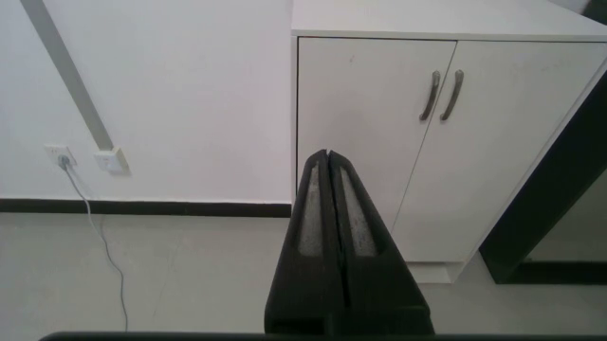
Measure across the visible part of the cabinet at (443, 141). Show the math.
Actual size ~ 53.0 cm
Opposite edges: (294, 141), (552, 141)
Size in pixels = 552 - 294 = 258 px
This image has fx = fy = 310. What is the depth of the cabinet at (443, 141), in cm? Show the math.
Depth = focal length * actual size / size in pixels = 310 * 53.0 / 258 = 63.7 cm
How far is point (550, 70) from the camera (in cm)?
53.5
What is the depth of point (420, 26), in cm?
50.0
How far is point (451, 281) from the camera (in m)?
1.051
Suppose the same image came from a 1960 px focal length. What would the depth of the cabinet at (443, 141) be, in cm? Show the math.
Depth = focal length * actual size / size in pixels = 1960 * 53.0 / 258 = 402.6 cm
